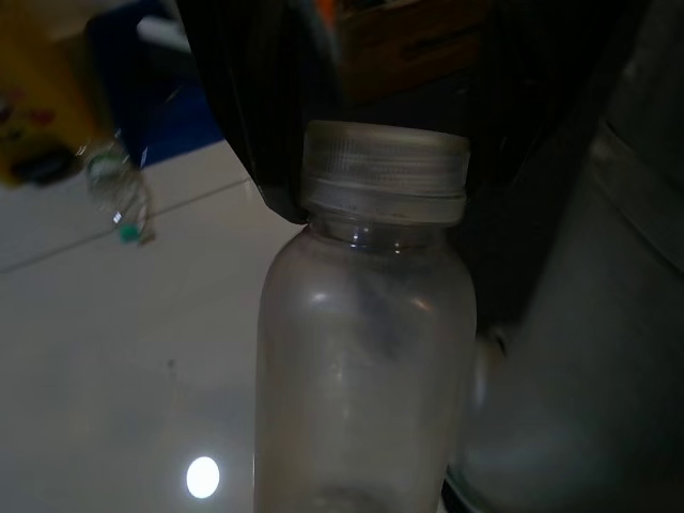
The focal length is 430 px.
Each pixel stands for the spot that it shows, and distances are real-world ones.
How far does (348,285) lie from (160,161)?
63.4 centimetres

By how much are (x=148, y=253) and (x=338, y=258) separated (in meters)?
0.560

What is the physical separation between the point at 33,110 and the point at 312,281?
2.100 feet

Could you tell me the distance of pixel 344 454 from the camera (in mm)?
110

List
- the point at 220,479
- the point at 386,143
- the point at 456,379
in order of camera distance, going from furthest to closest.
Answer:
the point at 220,479, the point at 456,379, the point at 386,143

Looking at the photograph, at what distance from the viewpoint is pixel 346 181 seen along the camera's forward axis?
0.081m

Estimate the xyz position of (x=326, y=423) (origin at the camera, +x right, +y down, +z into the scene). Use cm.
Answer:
(-0.5, 4.0, 10.7)

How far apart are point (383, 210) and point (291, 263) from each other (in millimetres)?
27

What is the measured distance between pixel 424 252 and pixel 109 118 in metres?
0.740

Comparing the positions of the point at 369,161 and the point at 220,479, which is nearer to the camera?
the point at 369,161

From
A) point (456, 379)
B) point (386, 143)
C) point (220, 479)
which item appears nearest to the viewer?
point (386, 143)

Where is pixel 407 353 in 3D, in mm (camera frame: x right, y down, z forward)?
(14, 21, 97)

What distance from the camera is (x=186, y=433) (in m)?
0.503

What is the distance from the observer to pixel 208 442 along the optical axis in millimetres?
501

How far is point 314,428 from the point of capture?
0.109 m

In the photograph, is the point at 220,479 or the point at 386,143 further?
the point at 220,479

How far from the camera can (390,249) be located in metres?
0.086

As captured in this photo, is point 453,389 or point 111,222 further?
point 111,222

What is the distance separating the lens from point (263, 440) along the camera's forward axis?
121 mm

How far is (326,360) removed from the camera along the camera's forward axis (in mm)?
99

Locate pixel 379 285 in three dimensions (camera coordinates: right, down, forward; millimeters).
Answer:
(7, 5, 89)

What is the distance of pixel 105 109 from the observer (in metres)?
0.684
